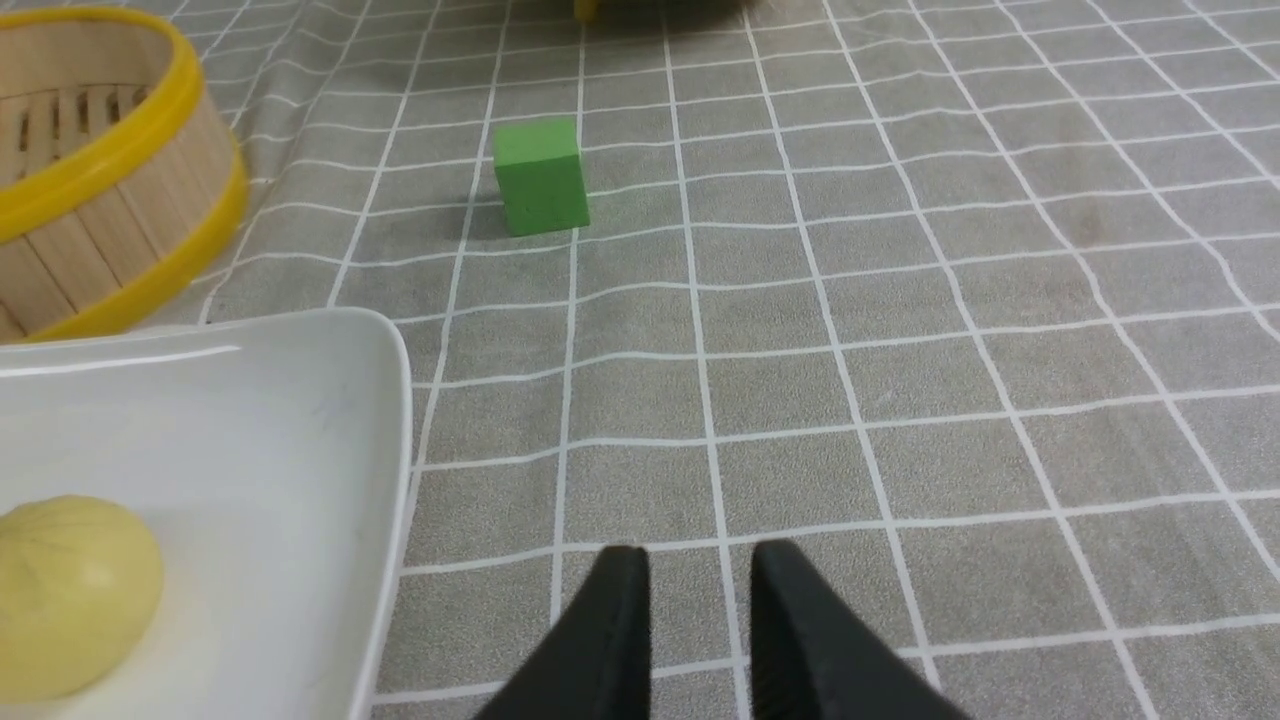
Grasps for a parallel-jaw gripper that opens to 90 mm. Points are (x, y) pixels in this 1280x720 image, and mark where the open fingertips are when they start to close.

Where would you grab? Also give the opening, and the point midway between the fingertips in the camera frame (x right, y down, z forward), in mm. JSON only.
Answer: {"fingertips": [[480, 202], [607, 183]], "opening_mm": 57, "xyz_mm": [-51, -82, 404]}

